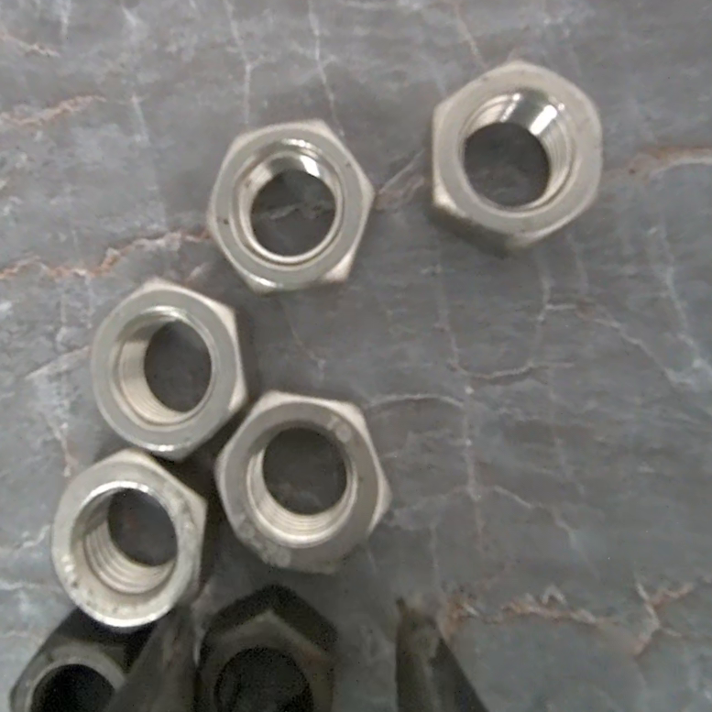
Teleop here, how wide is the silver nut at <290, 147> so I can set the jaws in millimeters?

approx. 25 millimeters

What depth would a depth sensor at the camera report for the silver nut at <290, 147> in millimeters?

approx. 93 millimeters

